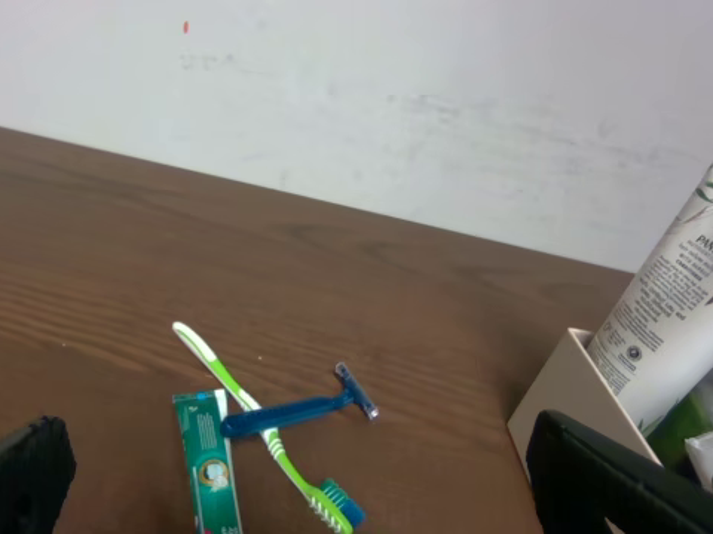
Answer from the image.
**Question:** Could you estimate how far the blue razor located at (247, 423) is from the camera? Answer in a sentence.
**Answer:** Measured from the camera, the blue razor located at (247, 423) is 11.2 in away.

**Question:** How far is it from the fingertips to the white tube located at (687, 310)? Answer in a sentence.
**Answer:** From the end effector fingertips to the white tube located at (687, 310) it is 9.8 in.

**Question:** Is the green toothbrush located at (323, 505) leftward or rightward of the gripper? Answer in a sentence.
**Answer:** To bring the tool in line with the green toothbrush located at (323, 505), nudge it right.

**Question:** how far do the fingers have to go forward to get to the green toothbrush located at (323, 505)
Answer in a sentence.
**Answer:** Moving straight along its axis, the tool tip reaches the level of the green toothbrush located at (323, 505) after 4.1 in.

**Question:** What vertical offset, in the gripper frame, lies between the green toothbrush located at (323, 505) and the gripper's approach axis? Answer in a sentence.
**Answer:** According to the wrist camera, the green toothbrush located at (323, 505) sits relative to the claw's center line at 6.0 in down.

**Question:** In gripper-forward terms, how far away is the green toothpaste box located at (201, 407) from the tips? Answer in a sentence.
**Answer:** Moving straight along its axis, the tool tip reaches the level of the green toothpaste box located at (201, 407) after 6.1 in.

**Question:** Is the green toothpaste box located at (201, 407) located at the right of the gripper, in this picture?
**Answer:** no

